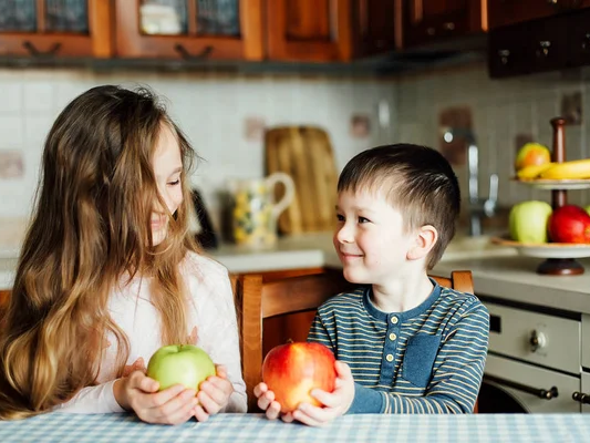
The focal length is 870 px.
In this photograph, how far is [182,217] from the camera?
1.45 m

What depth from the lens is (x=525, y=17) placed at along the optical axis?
84.9 inches

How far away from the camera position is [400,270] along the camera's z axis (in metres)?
1.35

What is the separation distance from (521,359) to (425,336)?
2.29 feet

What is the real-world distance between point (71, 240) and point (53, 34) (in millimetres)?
1414

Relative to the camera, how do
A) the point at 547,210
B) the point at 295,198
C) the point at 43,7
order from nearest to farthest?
the point at 547,210, the point at 43,7, the point at 295,198

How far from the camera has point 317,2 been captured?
2903 millimetres

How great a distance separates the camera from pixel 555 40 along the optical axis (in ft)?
6.80

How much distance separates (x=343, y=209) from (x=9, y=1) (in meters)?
1.59

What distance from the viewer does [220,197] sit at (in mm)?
3103

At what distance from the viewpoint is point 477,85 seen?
2931mm

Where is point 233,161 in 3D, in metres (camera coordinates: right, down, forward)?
(-0.22, -0.22, 3.11)

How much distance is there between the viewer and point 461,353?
49.7 inches

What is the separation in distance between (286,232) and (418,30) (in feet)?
2.84

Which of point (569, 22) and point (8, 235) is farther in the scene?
point (8, 235)

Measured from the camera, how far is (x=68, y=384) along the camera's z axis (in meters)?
1.24

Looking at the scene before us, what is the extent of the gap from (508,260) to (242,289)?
104 cm

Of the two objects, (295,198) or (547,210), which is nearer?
(547,210)

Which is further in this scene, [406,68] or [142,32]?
[406,68]

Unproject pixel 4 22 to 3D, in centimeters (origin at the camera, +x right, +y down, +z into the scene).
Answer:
(-84, -57, 250)

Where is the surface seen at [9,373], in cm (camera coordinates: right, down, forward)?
(-39, 21, 117)

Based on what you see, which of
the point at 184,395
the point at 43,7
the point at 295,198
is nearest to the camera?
the point at 184,395

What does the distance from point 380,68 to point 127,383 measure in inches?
94.8
